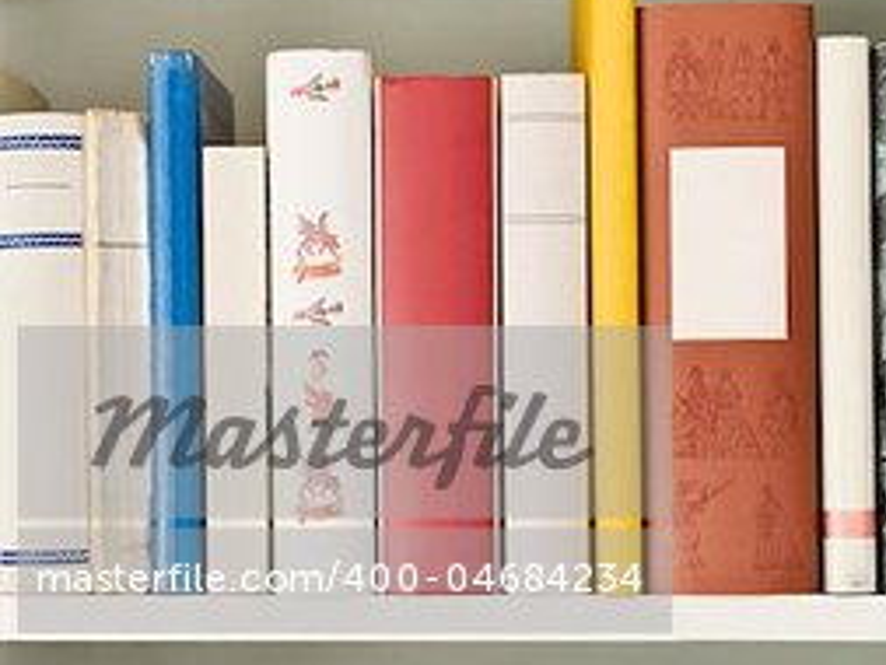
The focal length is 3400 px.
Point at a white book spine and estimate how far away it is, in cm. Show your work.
Position in the image: (845, 320)
Edge pixels: (845, 40), (852, 593)
Apparent size = sqrt((852 - 845)^2 + (593 - 40)^2) = 553 px
True size ≈ 21.5 cm
Depth = focal length * true size / apparent size = 3400 * 21.5 / 553 = 132.2 cm
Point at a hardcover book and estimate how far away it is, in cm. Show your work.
Position in the image: (733, 292)
Edge pixels: (726, 5), (740, 593)
Apparent size = sqrt((740 - 726)^2 + (593 - 5)^2) = 588 px
True size ≈ 22.8 cm
Depth = focal length * true size / apparent size = 3400 * 22.8 / 588 = 131.8 cm
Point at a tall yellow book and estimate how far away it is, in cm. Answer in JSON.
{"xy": [611, 236], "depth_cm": 131.8}
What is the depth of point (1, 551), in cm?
132.9
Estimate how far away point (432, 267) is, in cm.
132.8
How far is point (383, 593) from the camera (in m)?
1.320
